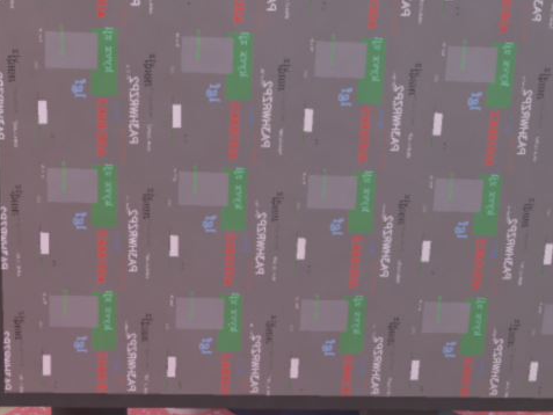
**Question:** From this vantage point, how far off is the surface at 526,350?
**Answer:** Around 59.2 cm.

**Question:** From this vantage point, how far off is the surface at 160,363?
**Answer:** Around 55.9 cm.

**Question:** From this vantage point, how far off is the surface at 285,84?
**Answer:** Around 53.8 cm.

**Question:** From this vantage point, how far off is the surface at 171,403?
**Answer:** Around 56.6 cm.

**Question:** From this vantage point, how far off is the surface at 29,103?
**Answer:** Around 51.9 cm.

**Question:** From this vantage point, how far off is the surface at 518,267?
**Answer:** Around 58.0 cm.

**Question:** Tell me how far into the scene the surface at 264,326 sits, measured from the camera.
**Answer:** I'd estimate 56.4 cm.

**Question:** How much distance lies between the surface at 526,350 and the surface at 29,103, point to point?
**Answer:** Somewhere around 40.1 cm.

